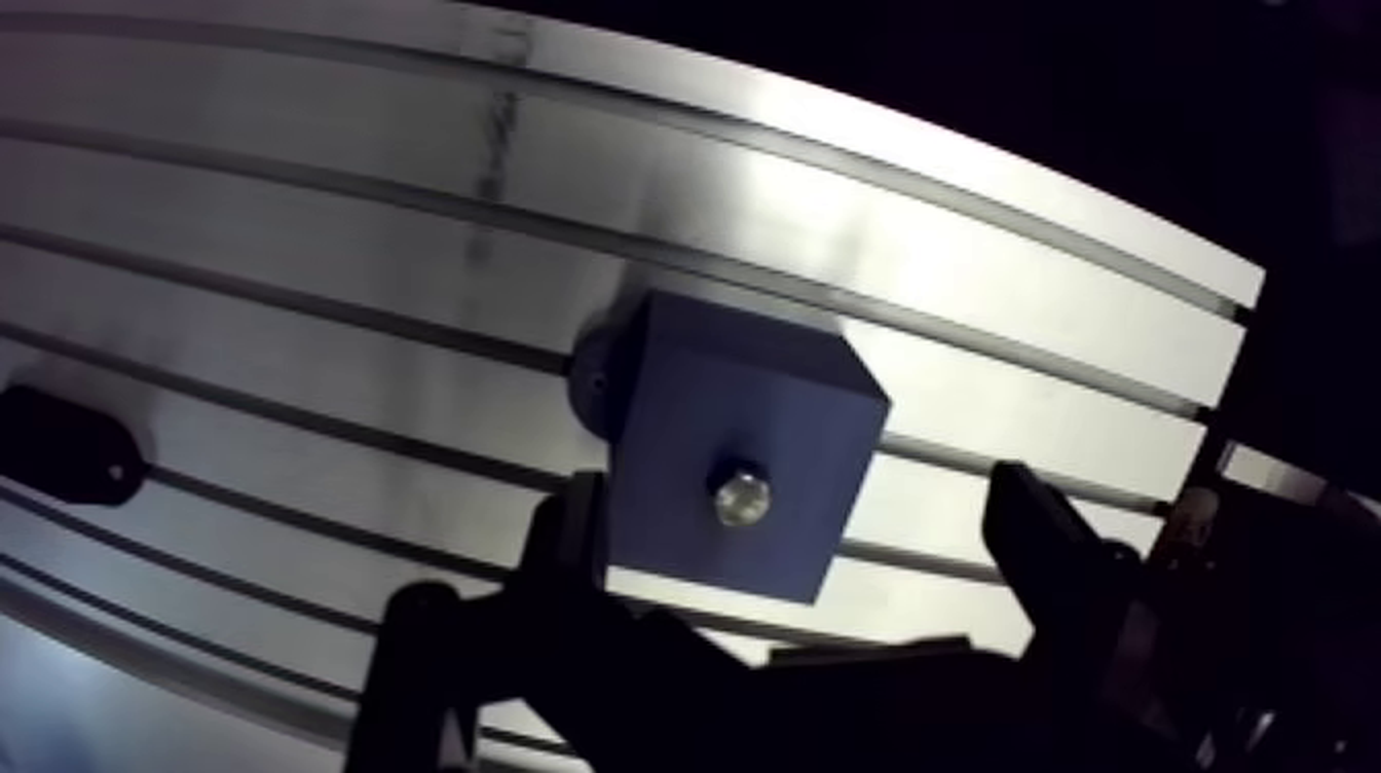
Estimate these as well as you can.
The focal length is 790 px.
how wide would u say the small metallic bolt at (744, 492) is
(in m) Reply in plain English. Around 0.017 m, I'd say.
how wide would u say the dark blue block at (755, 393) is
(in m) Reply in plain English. Around 0.074 m, I'd say.
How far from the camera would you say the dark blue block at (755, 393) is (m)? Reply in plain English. Its depth is about 0.226 m.
